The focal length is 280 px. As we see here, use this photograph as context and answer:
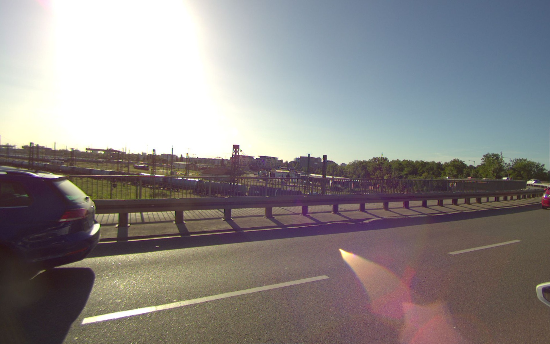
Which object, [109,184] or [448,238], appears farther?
[448,238]

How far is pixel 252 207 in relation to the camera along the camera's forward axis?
31.9ft

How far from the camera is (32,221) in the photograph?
11.1 feet

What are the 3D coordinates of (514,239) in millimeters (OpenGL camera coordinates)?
(5536, -1474, -6588)

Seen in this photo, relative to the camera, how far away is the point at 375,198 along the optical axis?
34.9 feet

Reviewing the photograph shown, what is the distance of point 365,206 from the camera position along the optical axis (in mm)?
10959

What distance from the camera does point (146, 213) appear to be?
4096mm

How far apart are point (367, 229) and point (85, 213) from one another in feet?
20.9

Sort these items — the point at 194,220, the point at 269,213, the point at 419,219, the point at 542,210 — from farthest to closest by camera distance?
1. the point at 542,210
2. the point at 419,219
3. the point at 269,213
4. the point at 194,220

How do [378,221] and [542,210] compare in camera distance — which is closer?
[378,221]

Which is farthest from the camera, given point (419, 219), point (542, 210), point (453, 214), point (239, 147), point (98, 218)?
point (239, 147)

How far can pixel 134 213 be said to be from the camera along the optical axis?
156 inches

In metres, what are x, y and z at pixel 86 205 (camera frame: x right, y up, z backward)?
(-2.49, -0.39, -3.68)

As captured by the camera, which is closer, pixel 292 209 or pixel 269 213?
pixel 269 213

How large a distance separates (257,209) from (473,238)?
5926 millimetres

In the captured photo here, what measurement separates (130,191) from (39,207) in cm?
102

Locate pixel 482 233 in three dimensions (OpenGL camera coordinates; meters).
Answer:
(5.21, -1.46, -7.17)

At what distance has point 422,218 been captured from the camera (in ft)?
32.2

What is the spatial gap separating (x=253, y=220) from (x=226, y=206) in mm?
890

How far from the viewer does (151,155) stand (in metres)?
62.8

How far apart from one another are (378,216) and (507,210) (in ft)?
22.3

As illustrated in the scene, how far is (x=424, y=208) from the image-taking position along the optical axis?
11.6m

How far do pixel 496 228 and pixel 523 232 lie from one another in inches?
24.7
